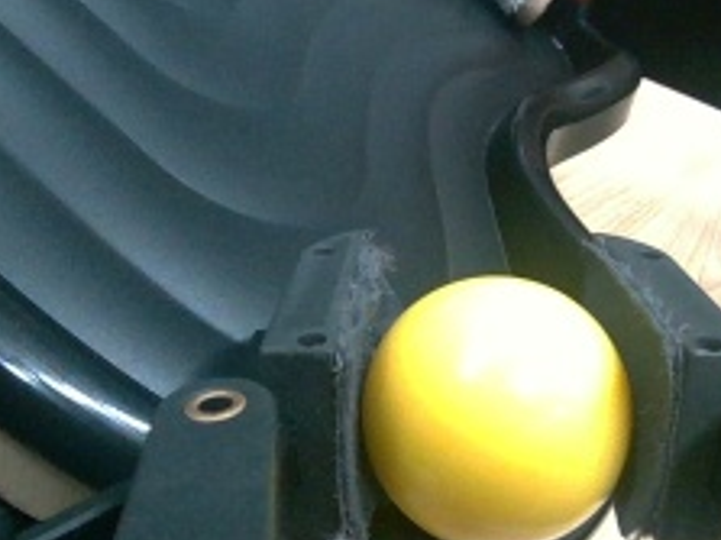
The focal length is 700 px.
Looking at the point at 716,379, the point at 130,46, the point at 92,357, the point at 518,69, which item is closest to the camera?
the point at 716,379

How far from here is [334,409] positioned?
7.2 cm

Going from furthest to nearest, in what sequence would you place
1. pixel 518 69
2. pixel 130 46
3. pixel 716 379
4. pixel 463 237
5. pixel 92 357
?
pixel 518 69 → pixel 463 237 → pixel 130 46 → pixel 92 357 → pixel 716 379

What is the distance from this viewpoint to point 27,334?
0.300ft

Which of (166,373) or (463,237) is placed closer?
(166,373)

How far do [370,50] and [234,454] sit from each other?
0.15 metres

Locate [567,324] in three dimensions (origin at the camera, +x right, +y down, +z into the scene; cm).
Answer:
(2.2, 0.6, 7.4)

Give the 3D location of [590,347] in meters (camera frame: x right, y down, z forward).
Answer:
(0.025, 0.008, 0.073)

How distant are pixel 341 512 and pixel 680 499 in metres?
0.04

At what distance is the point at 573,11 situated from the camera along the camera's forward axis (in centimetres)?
29.6

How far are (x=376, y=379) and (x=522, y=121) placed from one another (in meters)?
0.15

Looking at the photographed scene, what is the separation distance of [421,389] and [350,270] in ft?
0.07

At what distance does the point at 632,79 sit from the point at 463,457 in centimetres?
22.8

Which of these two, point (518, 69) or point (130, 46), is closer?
point (130, 46)

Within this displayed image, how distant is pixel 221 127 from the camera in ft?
0.46

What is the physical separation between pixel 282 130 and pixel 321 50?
0.123 ft

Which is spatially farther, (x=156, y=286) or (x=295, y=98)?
(x=295, y=98)

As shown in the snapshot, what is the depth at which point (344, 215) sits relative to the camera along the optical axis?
0.15 m

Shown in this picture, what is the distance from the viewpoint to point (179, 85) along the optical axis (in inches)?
5.53

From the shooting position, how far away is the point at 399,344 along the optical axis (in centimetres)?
7.6

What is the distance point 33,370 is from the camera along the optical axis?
3.49 inches

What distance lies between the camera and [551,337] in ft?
0.24

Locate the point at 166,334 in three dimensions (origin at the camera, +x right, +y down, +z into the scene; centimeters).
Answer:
(-2.7, 0.9, 10.1)
